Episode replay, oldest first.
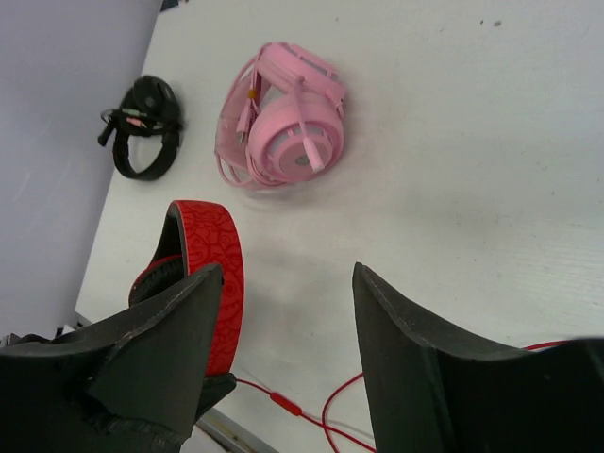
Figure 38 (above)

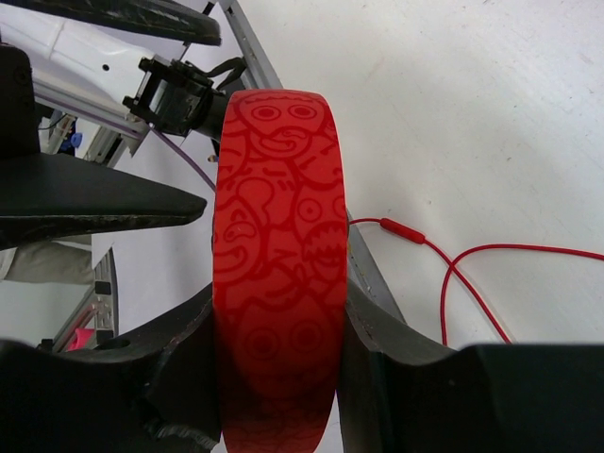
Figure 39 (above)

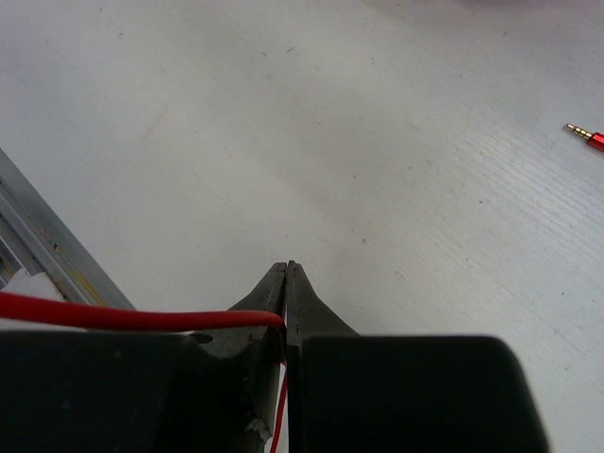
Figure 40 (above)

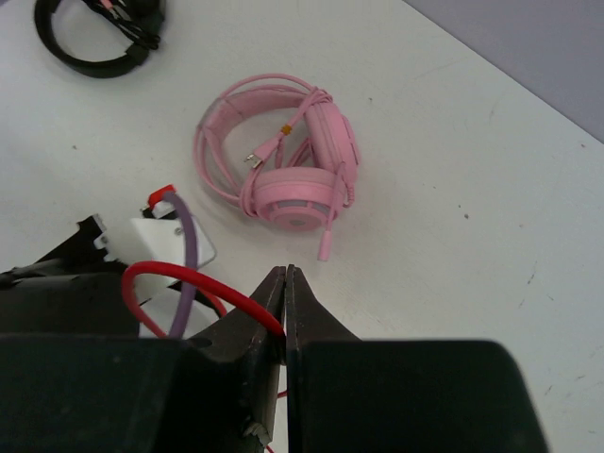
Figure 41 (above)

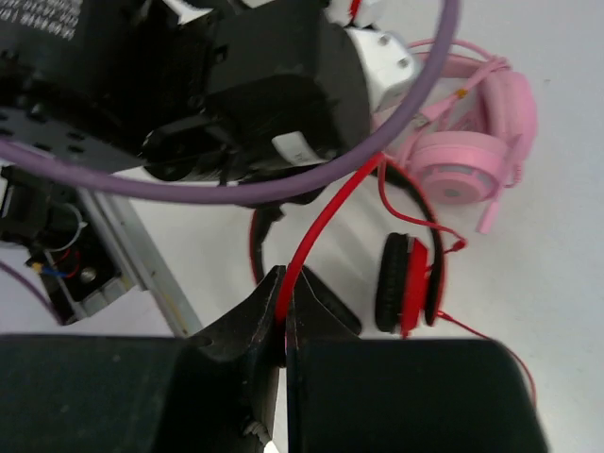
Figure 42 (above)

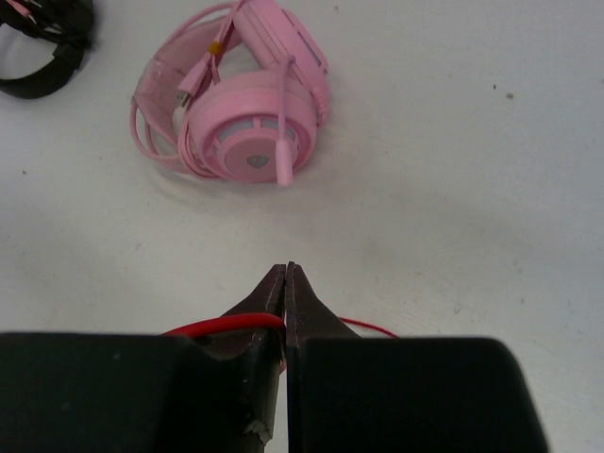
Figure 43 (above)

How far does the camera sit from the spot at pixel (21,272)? 39.4 centimetres
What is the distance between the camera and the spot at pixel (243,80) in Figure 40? 26.3 centimetres
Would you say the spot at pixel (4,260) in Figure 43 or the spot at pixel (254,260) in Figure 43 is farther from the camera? The spot at pixel (4,260) in Figure 43
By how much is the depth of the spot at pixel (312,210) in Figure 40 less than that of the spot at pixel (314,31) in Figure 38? 27.1 centimetres
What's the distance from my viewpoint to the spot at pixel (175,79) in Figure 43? 39.6 centimetres
